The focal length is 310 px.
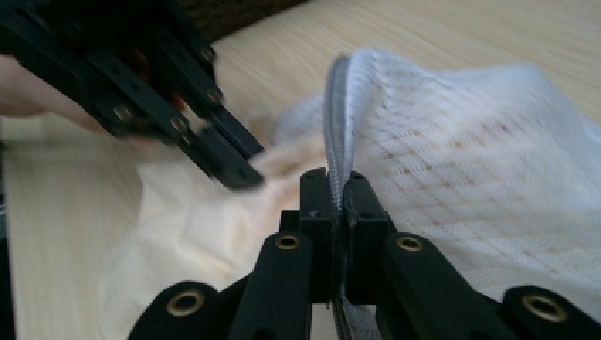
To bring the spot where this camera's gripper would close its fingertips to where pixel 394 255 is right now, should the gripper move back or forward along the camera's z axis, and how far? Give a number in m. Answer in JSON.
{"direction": "back", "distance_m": 0.047}

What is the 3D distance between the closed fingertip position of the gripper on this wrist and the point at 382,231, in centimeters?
4.1

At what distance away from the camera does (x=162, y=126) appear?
146 millimetres

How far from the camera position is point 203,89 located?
0.163 m

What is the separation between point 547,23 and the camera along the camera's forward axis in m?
0.278

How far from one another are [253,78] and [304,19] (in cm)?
10.7

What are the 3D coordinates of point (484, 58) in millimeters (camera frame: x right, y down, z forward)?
(157, -95, 260)

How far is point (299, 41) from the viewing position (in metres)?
0.309

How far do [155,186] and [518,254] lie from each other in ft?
0.732

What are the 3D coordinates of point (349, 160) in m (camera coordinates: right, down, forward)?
(0.015, -0.003, 0.096)

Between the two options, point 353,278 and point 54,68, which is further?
point 54,68

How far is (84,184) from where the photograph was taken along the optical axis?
0.234 metres

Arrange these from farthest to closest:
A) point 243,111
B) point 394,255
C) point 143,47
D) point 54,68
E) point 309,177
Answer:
1. point 243,111
2. point 143,47
3. point 54,68
4. point 309,177
5. point 394,255

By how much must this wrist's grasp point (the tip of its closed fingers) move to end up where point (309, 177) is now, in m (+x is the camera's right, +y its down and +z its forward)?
(-0.006, -0.004, -0.010)

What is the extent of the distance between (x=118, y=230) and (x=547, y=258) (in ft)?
0.809

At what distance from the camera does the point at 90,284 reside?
0.187 metres

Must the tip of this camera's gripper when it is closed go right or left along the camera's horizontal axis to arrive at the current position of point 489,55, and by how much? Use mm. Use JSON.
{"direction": "right", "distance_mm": 154}

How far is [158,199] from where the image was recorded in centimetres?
21.3

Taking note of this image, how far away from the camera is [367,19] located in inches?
12.57

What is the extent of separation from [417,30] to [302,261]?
11.88 inches

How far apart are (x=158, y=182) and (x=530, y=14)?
0.361m

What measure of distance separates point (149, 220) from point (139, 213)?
0.013m

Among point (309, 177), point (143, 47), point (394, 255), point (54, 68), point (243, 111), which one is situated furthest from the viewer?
point (243, 111)

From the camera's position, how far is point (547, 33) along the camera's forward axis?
0.885ft

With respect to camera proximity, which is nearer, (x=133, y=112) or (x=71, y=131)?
(x=133, y=112)

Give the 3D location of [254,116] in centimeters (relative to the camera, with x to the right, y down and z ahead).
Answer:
(-3.7, -4.4, 25.4)

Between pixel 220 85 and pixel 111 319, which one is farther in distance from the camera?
pixel 220 85
